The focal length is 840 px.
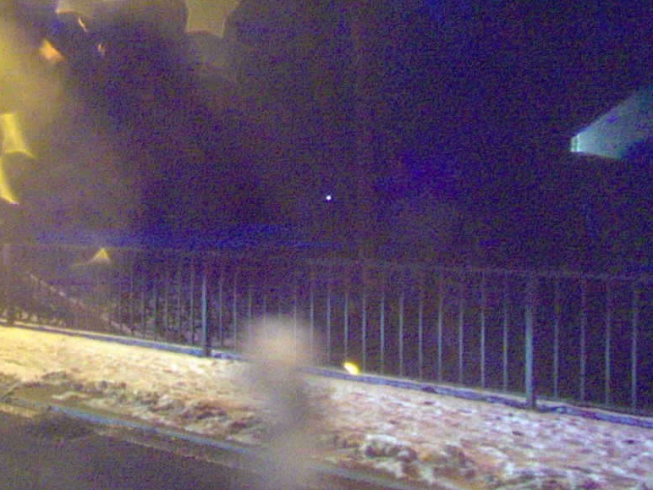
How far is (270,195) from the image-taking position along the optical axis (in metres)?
51.9

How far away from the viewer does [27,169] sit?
14.5m

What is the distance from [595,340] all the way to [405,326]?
17.8 ft

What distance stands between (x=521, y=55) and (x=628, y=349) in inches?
250

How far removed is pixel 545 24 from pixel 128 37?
10.7m

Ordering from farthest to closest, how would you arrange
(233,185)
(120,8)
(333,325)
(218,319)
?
1. (233,185)
2. (120,8)
3. (333,325)
4. (218,319)

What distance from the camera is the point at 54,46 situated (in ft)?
50.4

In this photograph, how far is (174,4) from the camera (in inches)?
825

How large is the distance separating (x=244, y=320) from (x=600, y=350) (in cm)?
853

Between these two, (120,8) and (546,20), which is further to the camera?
(546,20)

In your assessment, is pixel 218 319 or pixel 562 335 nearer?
pixel 218 319

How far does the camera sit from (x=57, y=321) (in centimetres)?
1237

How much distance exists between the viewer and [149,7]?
20.9m

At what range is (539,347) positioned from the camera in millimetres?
18682

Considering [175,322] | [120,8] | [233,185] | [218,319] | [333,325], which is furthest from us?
[233,185]

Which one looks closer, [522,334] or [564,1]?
[522,334]

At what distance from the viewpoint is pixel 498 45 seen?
25.5 m

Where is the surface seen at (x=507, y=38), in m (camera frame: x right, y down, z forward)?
(4.60, -5.28, 23.32)

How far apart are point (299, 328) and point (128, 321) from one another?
3.68 metres

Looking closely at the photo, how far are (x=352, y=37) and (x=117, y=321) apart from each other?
7.78m

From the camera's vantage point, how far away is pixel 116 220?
56303 mm

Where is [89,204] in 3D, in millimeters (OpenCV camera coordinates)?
(-15333, -2473, 53357)

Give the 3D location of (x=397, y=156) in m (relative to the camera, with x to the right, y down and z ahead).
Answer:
(1.38, -1.74, 17.67)
